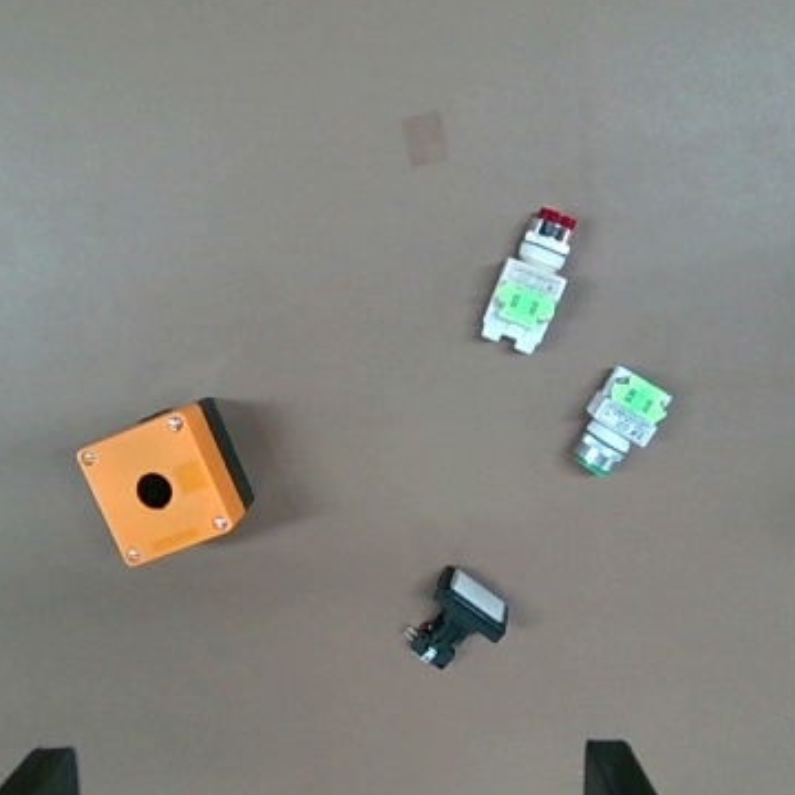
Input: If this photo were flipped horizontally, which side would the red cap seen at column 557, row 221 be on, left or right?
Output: left
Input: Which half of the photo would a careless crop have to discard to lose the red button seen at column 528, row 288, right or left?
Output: right
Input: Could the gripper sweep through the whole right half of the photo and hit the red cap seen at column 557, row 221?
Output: yes
